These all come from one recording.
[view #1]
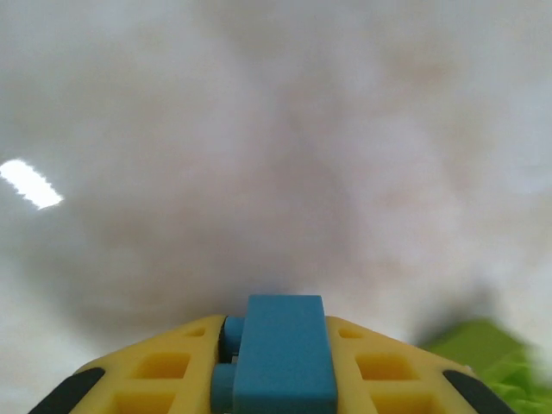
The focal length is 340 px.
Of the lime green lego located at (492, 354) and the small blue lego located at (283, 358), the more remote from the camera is the lime green lego.
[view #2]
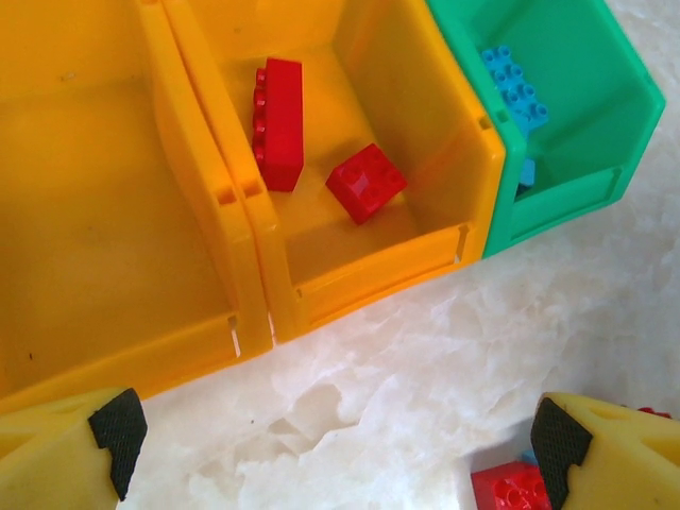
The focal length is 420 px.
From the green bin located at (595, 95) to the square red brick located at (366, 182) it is 15.6 cm.
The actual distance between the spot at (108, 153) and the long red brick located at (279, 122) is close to 9.2 cm.
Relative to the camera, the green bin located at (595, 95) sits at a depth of 25.4 cm.
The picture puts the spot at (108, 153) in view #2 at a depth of 21.8 cm.
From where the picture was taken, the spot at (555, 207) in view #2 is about 24.1 cm away.
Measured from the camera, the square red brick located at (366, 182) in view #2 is 23.1 cm away.
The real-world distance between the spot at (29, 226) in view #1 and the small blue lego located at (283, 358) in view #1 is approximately 6.9 cm.
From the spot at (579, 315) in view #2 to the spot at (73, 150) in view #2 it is 31.7 cm.
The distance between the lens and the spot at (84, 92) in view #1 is 7.9 cm.
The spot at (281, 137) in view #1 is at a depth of 9.3 cm.
